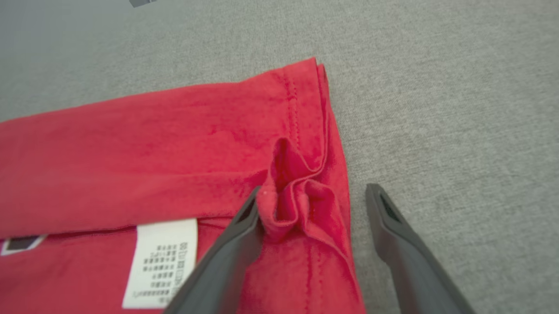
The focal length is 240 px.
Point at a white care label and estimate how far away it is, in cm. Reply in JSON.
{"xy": [161, 263], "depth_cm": 9.3}
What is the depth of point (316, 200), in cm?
9.8
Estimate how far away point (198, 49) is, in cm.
17.2
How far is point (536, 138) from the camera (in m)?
0.101
